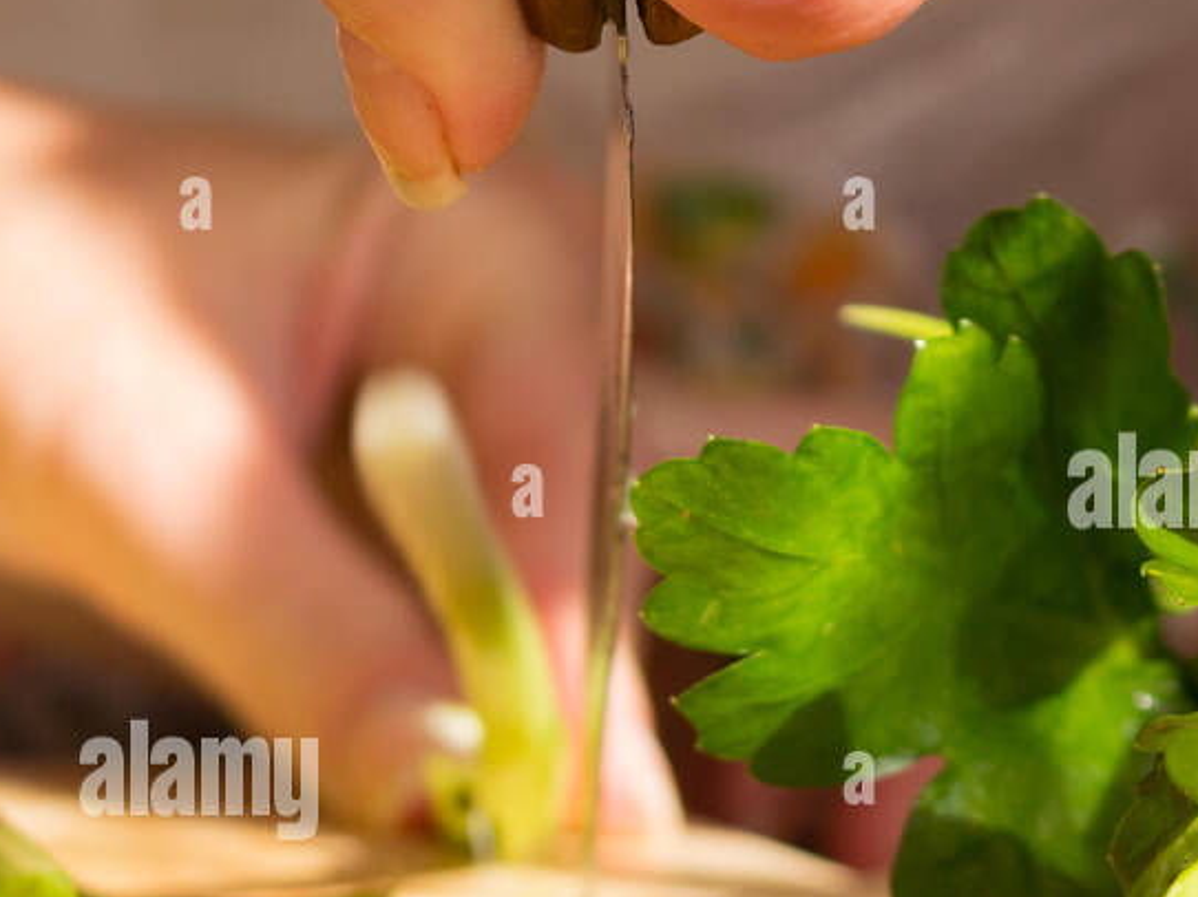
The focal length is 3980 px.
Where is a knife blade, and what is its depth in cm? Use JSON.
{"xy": [613, 465], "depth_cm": 43.6}
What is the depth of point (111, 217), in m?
0.63
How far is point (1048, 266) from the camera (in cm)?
38.4
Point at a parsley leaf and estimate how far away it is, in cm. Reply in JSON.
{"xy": [953, 610], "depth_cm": 38.7}
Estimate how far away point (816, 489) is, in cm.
37.5
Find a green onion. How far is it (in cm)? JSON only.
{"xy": [465, 613], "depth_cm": 54.8}
